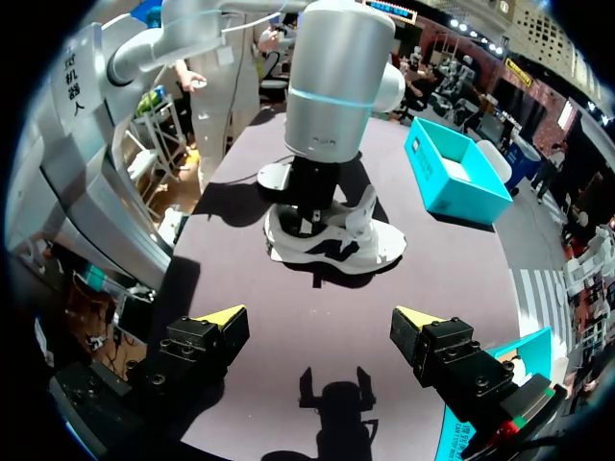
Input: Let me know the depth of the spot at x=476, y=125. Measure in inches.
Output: I'd estimate 101.8 inches.
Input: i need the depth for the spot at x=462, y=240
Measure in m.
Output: Close to 0.490 meters.
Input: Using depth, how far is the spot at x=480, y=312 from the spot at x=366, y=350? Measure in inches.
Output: Just about 13.0 inches.
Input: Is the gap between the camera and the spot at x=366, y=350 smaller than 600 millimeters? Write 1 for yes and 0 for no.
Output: 1
